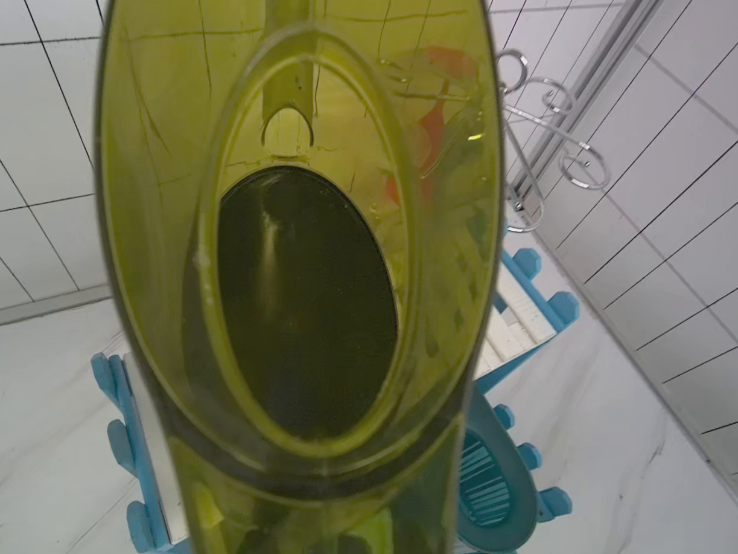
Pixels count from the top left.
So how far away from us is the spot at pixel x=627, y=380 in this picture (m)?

0.660

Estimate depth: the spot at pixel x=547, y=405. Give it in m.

0.599

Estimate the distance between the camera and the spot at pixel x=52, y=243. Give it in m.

0.453

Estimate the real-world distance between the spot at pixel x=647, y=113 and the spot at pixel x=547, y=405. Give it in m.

0.393

